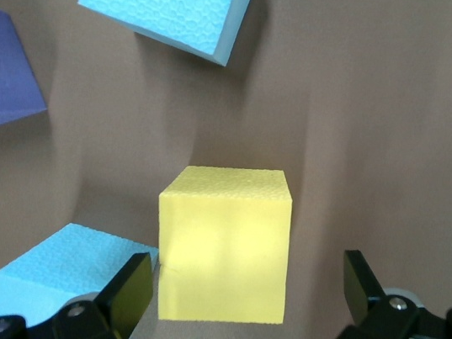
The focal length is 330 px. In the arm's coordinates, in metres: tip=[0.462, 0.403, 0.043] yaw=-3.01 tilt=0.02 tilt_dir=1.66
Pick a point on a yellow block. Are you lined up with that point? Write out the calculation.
Yellow block: at (224, 243)
Where the gripper would land: (248, 257)
Error right in the image ≈ -0.009 m
Error up in the image ≈ 0.016 m
Image right, in the arm's axes = (cos(yaw), sin(yaw)) = (cos(-3.01), sin(-3.01)) = (-0.991, -0.131)
Image up, in the arm's axes = (-sin(yaw), cos(yaw)) = (0.131, -0.991)
Move = error right × image right + error up × image up = -0.009 × (-0.991, -0.131) + 0.016 × (0.131, -0.991) = (0.011, -0.015) m
Target = tip + move = (0.462, 0.403) + (0.011, -0.015) = (0.473, 0.388) m
Length of the move = √(0.011² + (-0.015)²) = 0.019 m
Lined up (within 0.02 m)? 0.019 < 0.02, so yes
